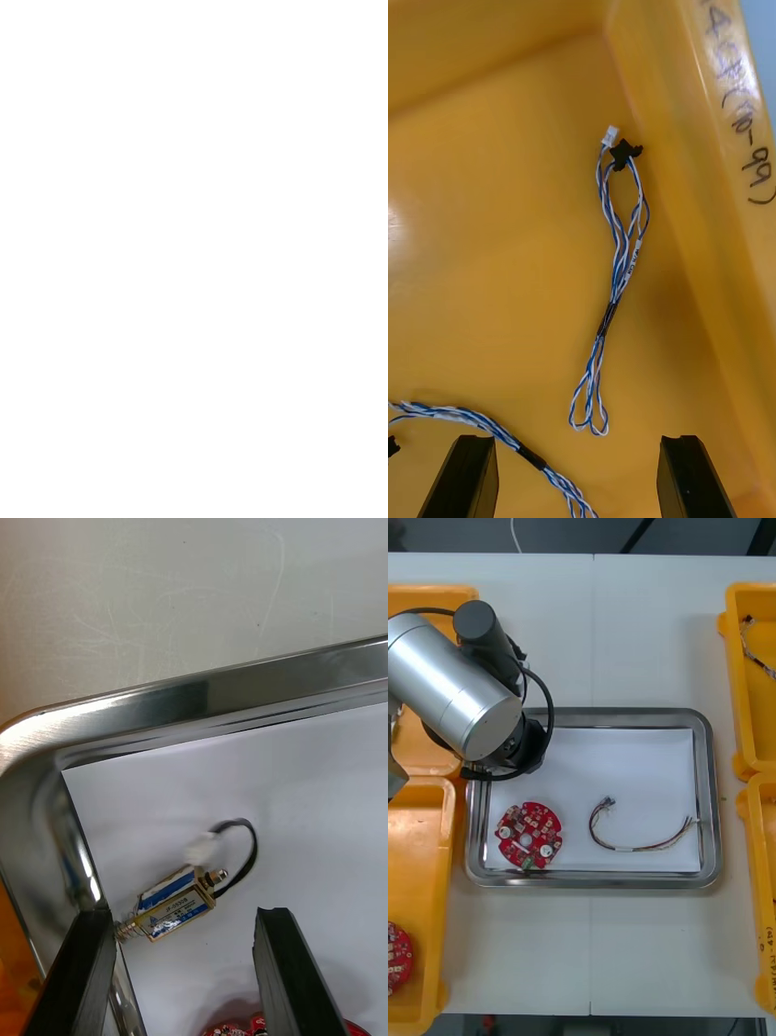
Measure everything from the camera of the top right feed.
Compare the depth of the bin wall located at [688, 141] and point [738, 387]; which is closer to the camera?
the bin wall located at [688, 141]

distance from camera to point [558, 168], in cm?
roughly 16.8 cm

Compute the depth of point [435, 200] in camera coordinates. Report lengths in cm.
roughly 16.6 cm

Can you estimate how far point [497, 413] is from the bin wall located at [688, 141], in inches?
roughly 6.3 in

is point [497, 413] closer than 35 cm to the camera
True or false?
true

